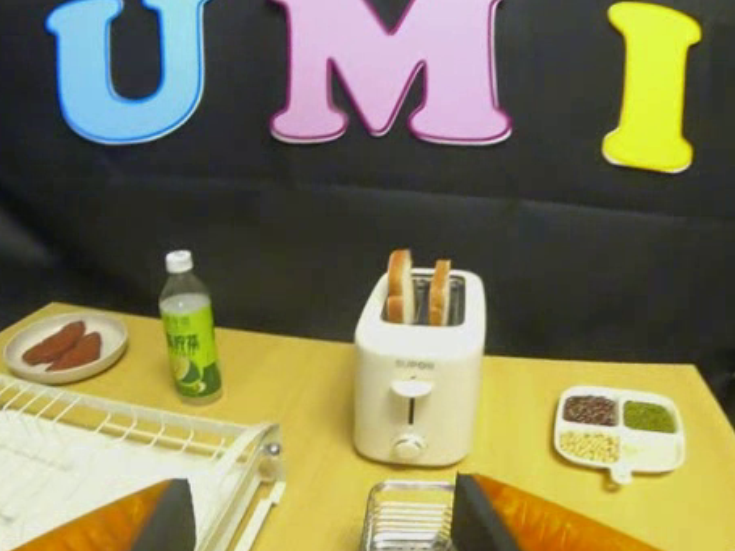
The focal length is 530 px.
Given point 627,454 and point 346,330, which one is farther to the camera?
point 346,330

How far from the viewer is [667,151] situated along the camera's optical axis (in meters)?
0.698

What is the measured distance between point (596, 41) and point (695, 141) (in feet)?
0.769

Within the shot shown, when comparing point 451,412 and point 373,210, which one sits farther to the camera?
point 373,210

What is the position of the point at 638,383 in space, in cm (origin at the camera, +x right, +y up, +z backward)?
(37.1, -16.6, -63.9)

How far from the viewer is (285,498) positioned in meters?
0.454

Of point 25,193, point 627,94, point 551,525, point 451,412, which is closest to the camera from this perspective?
point 551,525

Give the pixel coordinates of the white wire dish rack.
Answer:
(55, 458)

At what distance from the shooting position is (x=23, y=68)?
2.332 ft

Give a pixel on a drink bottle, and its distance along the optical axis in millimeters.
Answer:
[189, 328], 557 millimeters

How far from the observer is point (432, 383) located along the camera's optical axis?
1.483 ft

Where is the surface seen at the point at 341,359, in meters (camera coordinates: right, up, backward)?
(-0.035, -0.134, -0.728)

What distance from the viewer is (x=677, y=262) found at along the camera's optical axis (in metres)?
0.764

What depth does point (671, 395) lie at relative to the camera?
0.606m

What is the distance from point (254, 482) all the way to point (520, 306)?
20.83 inches

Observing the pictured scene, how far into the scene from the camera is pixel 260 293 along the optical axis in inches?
33.04

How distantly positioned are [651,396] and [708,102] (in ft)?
1.692

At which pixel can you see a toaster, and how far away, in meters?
(419, 385), 0.450 meters

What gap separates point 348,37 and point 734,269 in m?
0.760

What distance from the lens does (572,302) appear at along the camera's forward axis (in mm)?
805
